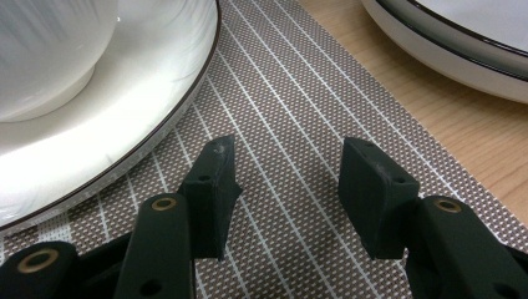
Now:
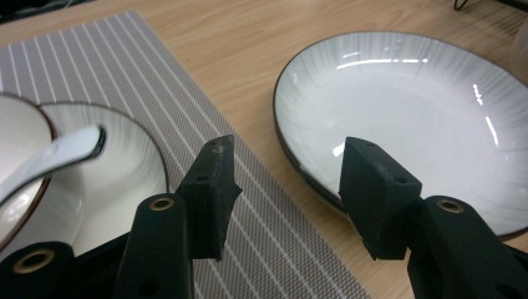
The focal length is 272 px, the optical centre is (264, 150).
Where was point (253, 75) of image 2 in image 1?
out of view
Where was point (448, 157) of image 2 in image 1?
out of view
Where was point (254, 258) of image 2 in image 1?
[317, 120]
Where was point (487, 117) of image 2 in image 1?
out of view
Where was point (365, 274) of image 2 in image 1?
[460, 149]
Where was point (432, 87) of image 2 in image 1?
out of view
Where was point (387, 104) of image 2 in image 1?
out of view
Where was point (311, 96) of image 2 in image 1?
out of view
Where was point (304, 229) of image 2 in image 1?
[380, 97]
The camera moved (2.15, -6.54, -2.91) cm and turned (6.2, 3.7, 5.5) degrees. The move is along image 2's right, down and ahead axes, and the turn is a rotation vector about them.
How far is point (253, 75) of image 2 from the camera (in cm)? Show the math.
Match in image 1: out of view, so can't triangulate
Depth by eye ≈ 25.8 cm
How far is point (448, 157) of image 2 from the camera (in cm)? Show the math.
Match in image 1: out of view, so can't triangulate
Depth by eye ≈ 18.7 cm
